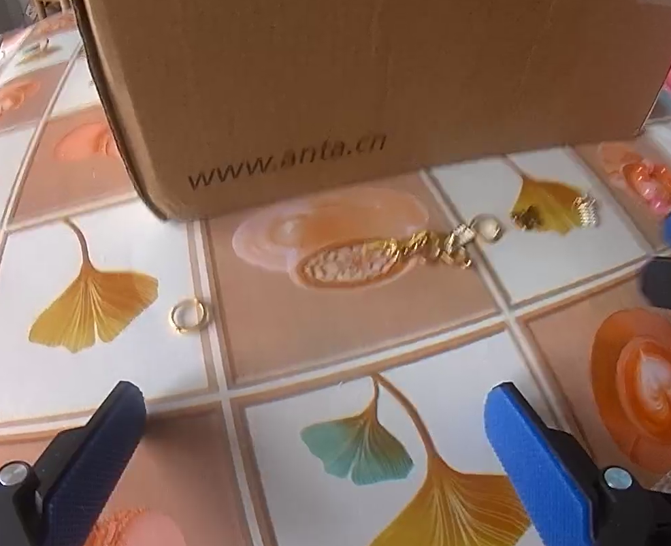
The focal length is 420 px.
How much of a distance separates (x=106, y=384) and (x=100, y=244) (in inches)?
2.53

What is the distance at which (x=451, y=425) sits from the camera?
120mm

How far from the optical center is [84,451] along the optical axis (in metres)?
0.076

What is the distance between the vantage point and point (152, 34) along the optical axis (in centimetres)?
9.6

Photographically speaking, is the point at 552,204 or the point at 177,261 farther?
the point at 552,204

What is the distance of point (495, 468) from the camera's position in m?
0.111

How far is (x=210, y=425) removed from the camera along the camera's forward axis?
11.6cm

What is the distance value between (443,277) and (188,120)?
105 millimetres

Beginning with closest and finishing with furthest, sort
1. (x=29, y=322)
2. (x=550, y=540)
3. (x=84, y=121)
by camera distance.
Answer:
(x=550, y=540) < (x=29, y=322) < (x=84, y=121)

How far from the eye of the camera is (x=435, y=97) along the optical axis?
5.98 inches

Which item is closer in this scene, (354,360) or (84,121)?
(354,360)

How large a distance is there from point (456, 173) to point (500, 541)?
0.153 metres

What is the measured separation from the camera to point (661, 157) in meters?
0.217

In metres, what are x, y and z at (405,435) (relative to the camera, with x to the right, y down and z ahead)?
(0.021, 0.048, 0.118)

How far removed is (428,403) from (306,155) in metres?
0.100

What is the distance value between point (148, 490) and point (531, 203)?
0.191 m

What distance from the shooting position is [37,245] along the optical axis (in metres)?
0.153

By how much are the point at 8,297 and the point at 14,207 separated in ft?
0.196

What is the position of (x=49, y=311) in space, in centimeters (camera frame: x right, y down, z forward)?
(-11.0, 1.5, 13.4)

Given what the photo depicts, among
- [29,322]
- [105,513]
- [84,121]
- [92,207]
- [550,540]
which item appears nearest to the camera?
[550,540]

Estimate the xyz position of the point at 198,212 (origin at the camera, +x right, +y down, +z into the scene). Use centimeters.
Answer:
(-5.4, -2.4, 15.9)

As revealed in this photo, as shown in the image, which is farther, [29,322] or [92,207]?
[92,207]

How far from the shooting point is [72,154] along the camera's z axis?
7.50 inches
